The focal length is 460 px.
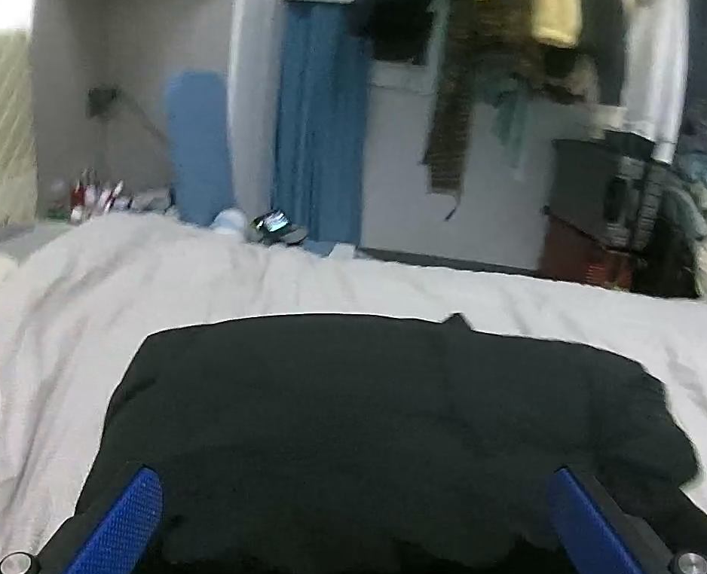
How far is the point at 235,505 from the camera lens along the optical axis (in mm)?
237

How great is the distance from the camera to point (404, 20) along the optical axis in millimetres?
1566

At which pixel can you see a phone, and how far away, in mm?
(274, 223), 1159 mm

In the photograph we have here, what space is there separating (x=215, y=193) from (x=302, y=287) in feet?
1.92

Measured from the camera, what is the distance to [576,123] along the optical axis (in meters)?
2.10

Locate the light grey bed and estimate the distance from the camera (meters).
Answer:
[10,351], 0.429 meters

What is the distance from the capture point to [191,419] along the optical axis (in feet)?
0.89

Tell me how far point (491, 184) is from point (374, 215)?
623mm

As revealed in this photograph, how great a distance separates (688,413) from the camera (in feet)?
1.69

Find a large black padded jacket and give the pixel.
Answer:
(387, 419)

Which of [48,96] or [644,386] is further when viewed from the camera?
[48,96]

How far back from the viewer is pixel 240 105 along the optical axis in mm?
1386

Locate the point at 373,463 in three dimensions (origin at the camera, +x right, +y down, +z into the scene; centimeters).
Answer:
(1.1, 9.9, 24.9)

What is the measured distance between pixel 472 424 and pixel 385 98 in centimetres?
205.3

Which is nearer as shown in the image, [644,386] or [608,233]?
[644,386]

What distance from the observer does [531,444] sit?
263 millimetres

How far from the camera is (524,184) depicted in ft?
7.41

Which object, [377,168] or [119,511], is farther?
[377,168]

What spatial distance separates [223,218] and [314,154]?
0.99 m

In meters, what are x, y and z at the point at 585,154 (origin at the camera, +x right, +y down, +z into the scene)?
(1.054, -0.626, 1.891)
